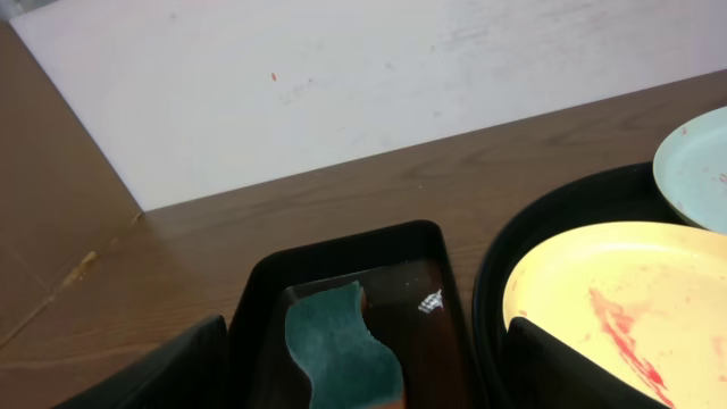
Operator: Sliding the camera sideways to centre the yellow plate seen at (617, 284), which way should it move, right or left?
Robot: Right.
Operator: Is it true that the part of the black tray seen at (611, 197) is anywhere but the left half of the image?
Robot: Yes.
